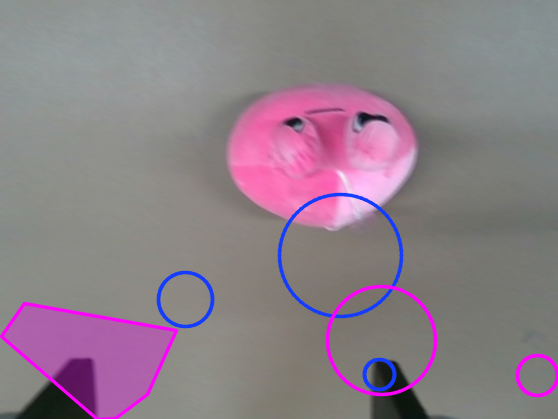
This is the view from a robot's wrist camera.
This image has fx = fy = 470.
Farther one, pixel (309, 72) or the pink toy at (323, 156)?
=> pixel (309, 72)
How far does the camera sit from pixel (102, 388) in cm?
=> 64.9
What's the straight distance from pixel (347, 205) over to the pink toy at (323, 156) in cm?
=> 5.6
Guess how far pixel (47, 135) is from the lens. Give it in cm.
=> 56.2
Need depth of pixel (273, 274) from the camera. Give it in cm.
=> 60.3
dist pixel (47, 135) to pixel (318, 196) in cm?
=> 35.0
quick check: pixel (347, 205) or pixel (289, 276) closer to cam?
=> pixel (347, 205)
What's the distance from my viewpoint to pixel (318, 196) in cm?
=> 43.9
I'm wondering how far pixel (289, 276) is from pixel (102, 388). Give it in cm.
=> 31.2
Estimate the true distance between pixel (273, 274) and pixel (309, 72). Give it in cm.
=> 25.2
